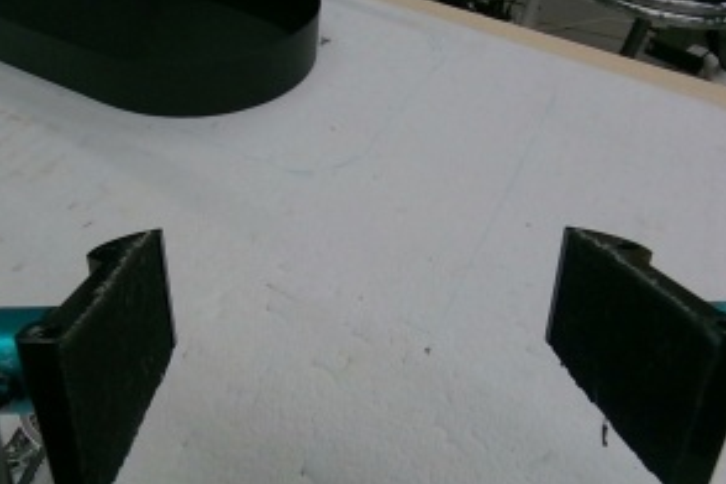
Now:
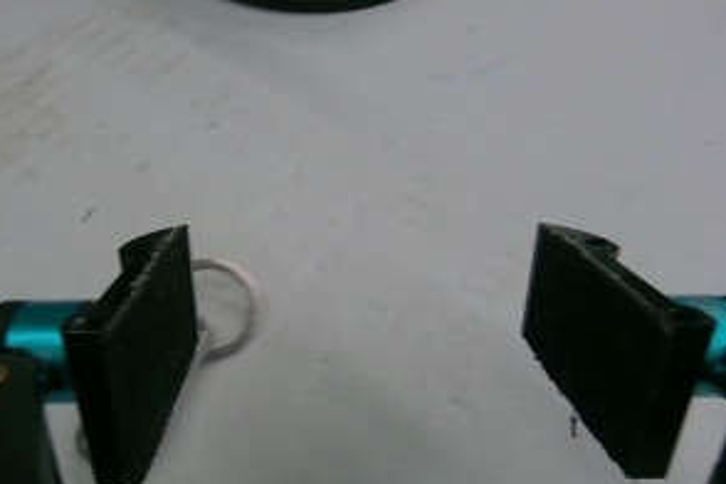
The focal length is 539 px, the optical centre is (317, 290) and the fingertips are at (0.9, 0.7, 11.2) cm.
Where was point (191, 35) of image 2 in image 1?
[73, 139]
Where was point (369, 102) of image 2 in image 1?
[237, 197]
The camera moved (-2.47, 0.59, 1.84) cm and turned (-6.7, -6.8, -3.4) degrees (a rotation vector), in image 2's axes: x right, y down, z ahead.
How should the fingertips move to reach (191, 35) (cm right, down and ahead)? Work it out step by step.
In image 1: (73, 139)
Lens distortion: small
With the camera's turn undone = (73, 139) rotated by (6.7, 6.8, 3.4) degrees = (149, 64)
Disparity in x = 149 - 191 = -42 px
Pixels from centre = 149 - 317 = -168 px
Depth = (focal length * move right - pixels from centre * move ahead) / disparity = (539 * (-2.47) - (-168) * 1.84) / (-42) = (-1331.33 - (-309.12)) / (-42) = -1022.21 / (-42) = 24.3 cm
Right of the camera = (x - centre x) * depth / focal length = (191 - 317) * 24.3 / 539 = -5.7 cm
Down from the camera = (y - centre y) * depth / focal length = (35 - 290) * 24.3 / 539 = -11.5 cm
From the fingertips = (right, down, depth) - fingertips = (-5.7, -11.5, 24.3) - (0.9, 0.7, 11.2) = (-6.6, -12.2, 13.1) cm
Is that point where the fingertips would close? no
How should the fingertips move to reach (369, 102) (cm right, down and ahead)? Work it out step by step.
In image 1: (237, 197)
Lens distortion: small
With the camera's turn undone = (237, 197) rotated by (6.7, 6.8, 3.4) degrees = (308, 129)
Disparity in x = 308 - 369 = -61 px
Pixels from centre = 308 - 317 = -9 px
Depth = (focal length * move right - pixels from centre * move ahead) / disparity = (539 * (-2.47) - (-9) * 1.84) / (-61) = (-1331.33 - (-16.56)) / (-61) = -1314.77 / (-61) = 21.6 cm
Right of the camera = (x - centre x) * depth / focal length = (369 - 317) * 21.6 / 539 = 2.1 cm
Down from the camera = (y - centre y) * depth / focal length = (102 - 290) * 21.6 / 539 = -7.5 cm
From the fingertips = (right, down, depth) - fingertips = (2.1, -7.5, 21.6) - (0.9, 0.7, 11.2) = (1.2, -8.2, 10.4) cm
Is that point where the fingertips would close? no
